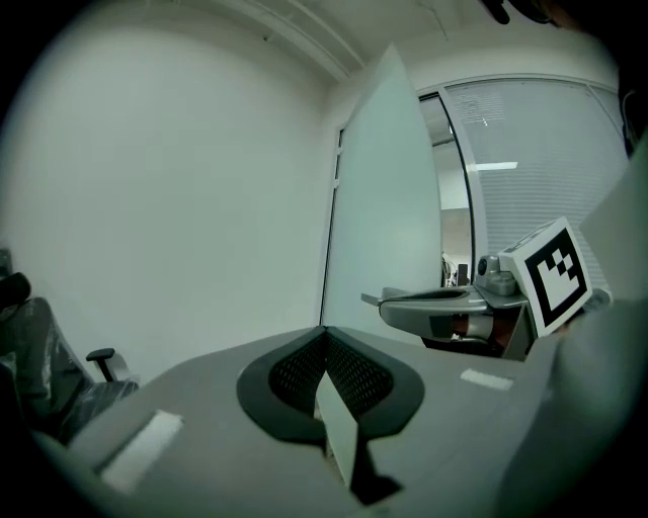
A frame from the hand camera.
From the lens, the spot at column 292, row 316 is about 1.030 m away.
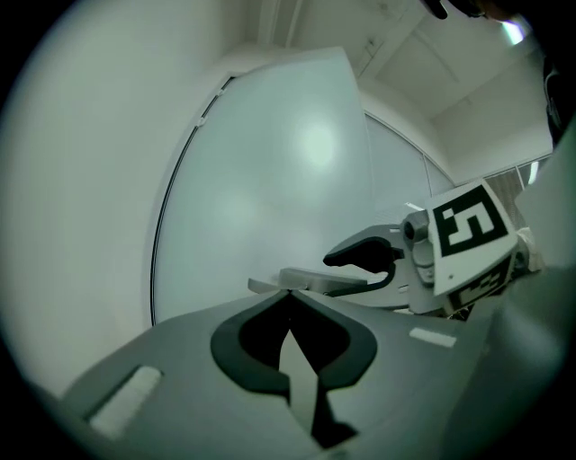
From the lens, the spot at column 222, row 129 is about 0.641 m away.
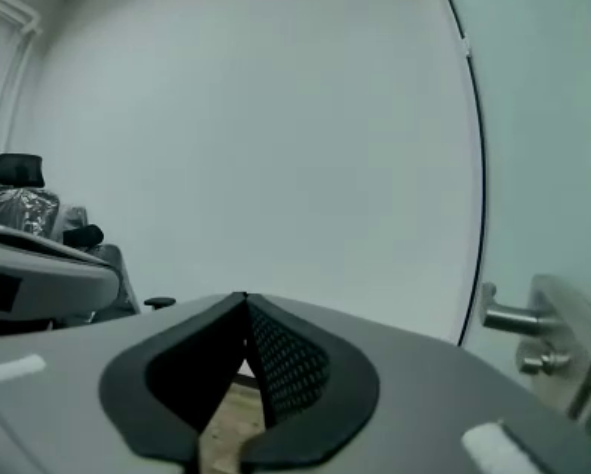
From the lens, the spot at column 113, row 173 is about 1.034 m away.
